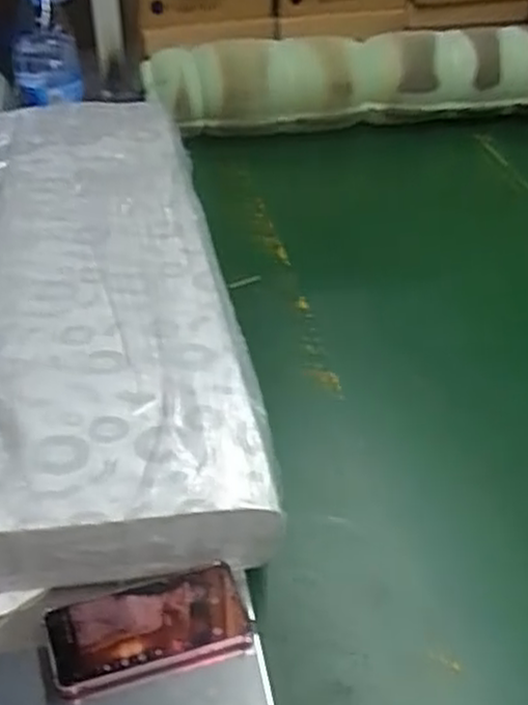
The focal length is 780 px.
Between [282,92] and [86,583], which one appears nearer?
[86,583]

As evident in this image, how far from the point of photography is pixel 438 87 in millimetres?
1484

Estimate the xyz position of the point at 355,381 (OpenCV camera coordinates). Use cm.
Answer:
(10.6, 3.7, 92.9)

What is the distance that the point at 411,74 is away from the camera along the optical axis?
148.4 centimetres

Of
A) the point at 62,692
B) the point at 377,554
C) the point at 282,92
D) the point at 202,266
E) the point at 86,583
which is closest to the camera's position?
the point at 62,692

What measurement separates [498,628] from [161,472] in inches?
12.82

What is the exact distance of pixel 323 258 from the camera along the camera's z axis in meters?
1.52

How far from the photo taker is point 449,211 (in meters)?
1.47

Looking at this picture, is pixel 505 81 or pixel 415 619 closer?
pixel 415 619

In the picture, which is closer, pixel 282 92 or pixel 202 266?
pixel 202 266

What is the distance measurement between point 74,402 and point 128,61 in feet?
2.85

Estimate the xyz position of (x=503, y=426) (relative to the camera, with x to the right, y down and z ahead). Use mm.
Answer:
(259, 83, 865)

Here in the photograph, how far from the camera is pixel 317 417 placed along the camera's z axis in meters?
0.89

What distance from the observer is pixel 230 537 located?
2.097 ft

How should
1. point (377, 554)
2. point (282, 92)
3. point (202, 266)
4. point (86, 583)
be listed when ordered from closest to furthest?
point (86, 583), point (377, 554), point (202, 266), point (282, 92)

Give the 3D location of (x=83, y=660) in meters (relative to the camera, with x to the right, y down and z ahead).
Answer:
(-0.140, 0.239, 0.574)

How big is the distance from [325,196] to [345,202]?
40 mm

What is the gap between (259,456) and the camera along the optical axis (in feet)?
2.26

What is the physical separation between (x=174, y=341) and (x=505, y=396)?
0.38 meters

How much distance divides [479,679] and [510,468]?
252 millimetres

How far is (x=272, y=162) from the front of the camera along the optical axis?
4.775ft

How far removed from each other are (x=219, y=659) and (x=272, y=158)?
3.393 feet

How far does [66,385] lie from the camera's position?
721 mm
